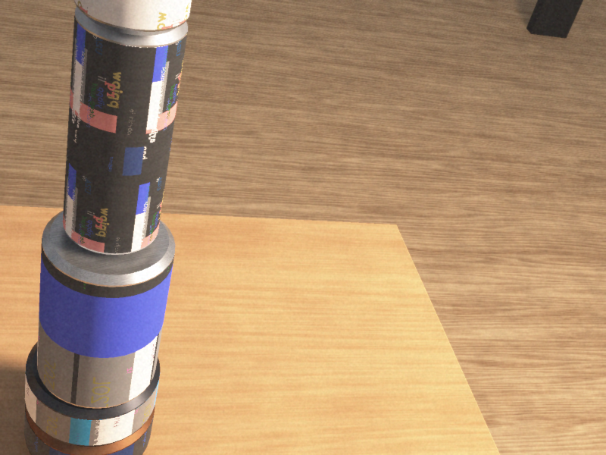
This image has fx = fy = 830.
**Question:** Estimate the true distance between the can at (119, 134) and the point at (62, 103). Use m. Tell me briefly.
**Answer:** It comes to 1.883 m.

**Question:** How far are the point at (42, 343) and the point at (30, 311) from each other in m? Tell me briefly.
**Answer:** About 0.171 m.

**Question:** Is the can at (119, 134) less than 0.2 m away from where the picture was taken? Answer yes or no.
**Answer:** no

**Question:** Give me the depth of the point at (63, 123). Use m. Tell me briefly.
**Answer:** Around 2.110 m.

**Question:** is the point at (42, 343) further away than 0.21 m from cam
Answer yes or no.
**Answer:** yes

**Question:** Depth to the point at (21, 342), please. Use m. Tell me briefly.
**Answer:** About 0.626 m.

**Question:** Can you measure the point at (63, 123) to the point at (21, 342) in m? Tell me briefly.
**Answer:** 1.576 m or so.

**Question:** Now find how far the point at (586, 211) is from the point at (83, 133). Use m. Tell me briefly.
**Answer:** Roughly 2.140 m.

